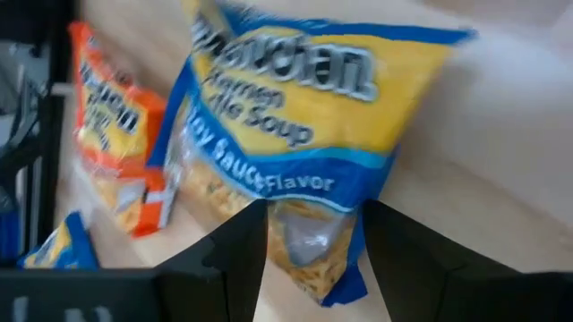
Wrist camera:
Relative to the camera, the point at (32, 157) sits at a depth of 14.2 inches.
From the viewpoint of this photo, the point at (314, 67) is 3.9 inches away.
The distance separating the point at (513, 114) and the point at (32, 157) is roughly 19.0 inches.
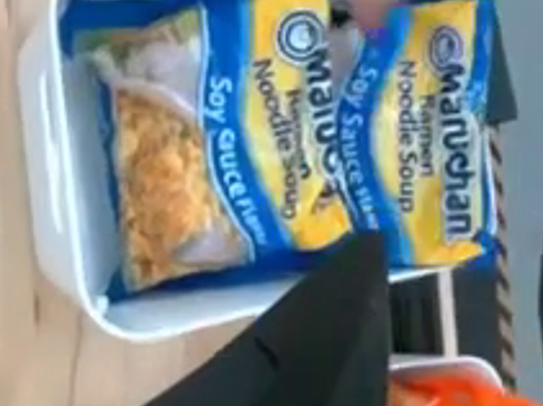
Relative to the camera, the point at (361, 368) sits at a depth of 3.1 inches.
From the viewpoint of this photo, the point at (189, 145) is 13.6 inches away.
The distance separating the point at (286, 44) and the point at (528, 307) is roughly 56.2 inches.
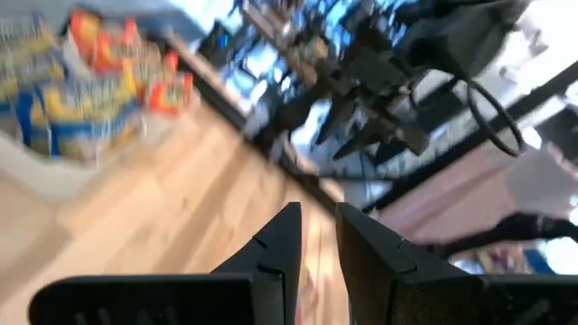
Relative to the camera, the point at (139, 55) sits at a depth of 19.4 inches.
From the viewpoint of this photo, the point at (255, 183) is 28.6 inches away.
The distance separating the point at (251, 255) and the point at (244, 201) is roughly 23.3 inches.
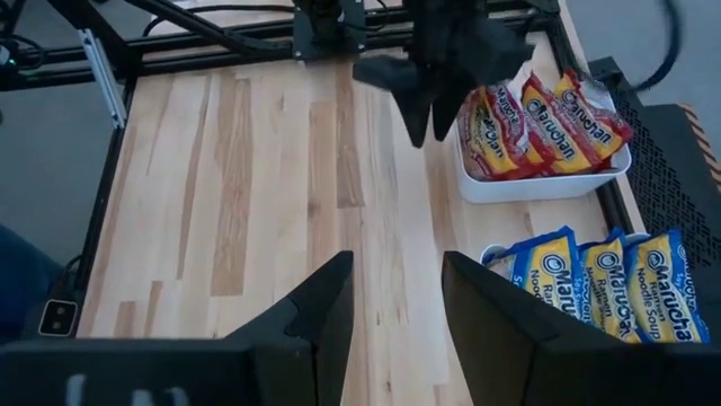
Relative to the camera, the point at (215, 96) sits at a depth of 24.5 inches.
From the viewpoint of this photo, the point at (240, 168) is 22.2 inches away.
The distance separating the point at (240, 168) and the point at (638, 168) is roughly 32.2 inches.
